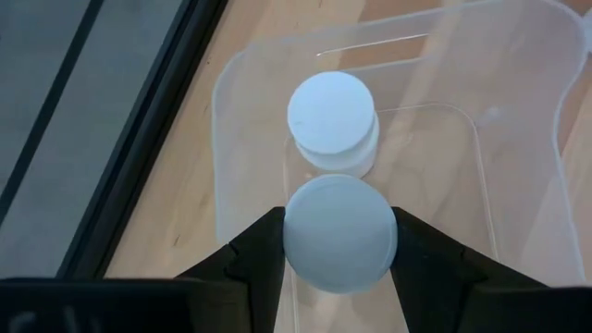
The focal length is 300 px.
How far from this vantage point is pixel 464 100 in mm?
185

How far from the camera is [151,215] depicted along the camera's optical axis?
21.3cm

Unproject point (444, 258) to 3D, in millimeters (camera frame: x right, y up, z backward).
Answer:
(33, -20, -67)

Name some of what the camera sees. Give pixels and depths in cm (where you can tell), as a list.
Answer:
- white pill bottle (339, 232): 10.0 cm
- clear basket (527, 120)

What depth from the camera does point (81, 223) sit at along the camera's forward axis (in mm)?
209

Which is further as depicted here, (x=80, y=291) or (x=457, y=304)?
(x=457, y=304)

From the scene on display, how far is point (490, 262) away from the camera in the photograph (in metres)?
0.066

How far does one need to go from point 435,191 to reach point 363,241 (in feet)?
0.343

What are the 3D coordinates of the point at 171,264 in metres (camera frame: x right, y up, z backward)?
(-0.088, -0.065, -0.205)

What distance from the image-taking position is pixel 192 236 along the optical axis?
0.205 metres

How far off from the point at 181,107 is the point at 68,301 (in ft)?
0.670

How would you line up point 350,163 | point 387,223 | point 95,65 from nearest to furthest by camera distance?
point 387,223 < point 350,163 < point 95,65

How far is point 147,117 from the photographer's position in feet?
0.687

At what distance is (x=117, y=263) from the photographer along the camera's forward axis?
0.697ft

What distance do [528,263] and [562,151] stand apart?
68 mm

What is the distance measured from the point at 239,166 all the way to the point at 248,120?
0.033 meters

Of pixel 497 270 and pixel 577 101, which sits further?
pixel 577 101

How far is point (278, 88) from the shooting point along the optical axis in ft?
0.692
